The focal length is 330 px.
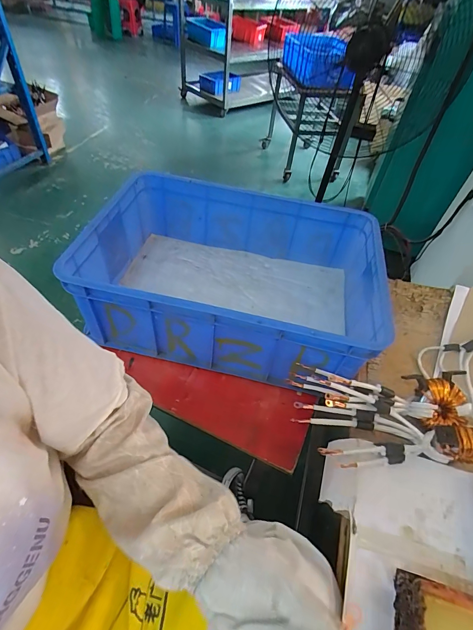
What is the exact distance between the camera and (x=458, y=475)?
0.526m

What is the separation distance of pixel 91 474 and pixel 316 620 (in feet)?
0.788

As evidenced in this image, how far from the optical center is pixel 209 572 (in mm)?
271

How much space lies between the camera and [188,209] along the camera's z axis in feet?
2.917

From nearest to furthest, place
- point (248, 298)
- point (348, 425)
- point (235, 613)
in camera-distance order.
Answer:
point (235, 613) < point (348, 425) < point (248, 298)

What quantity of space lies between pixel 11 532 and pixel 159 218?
0.822 m

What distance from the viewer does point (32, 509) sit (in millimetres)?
228

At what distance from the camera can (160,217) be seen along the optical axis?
0.916 meters

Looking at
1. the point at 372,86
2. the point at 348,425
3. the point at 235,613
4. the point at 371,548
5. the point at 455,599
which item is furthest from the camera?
the point at 372,86

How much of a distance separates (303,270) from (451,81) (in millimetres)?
1531

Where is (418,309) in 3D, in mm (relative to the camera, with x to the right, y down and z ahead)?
(438, -13, 798)

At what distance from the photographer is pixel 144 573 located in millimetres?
362

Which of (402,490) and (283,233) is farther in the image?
(283,233)

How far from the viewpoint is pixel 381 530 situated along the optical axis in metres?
0.465

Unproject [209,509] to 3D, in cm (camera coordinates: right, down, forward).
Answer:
(-2.4, 17.5, 29.6)

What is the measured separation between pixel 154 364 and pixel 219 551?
0.453 meters

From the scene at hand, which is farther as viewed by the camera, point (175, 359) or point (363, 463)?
point (175, 359)

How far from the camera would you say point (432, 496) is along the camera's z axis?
19.82 inches

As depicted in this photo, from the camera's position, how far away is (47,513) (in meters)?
0.246

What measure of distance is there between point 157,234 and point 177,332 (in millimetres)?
430

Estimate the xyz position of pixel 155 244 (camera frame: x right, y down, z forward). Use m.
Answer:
(-0.230, -0.202, 0.932)

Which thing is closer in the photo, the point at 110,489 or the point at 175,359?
the point at 110,489

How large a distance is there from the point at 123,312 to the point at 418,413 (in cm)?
56.3
